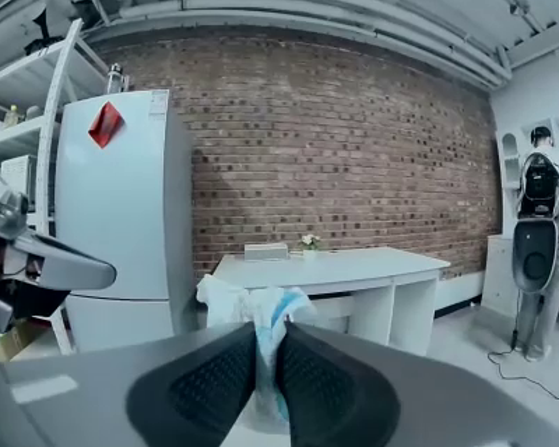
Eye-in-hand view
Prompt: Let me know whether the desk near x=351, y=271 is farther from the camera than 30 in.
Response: Yes

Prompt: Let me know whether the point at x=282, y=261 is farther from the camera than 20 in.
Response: Yes

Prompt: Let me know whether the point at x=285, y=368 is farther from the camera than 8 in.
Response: No

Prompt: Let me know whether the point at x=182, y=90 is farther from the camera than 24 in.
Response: Yes

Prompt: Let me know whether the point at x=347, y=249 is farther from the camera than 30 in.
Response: Yes

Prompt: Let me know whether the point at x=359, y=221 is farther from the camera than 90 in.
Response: No

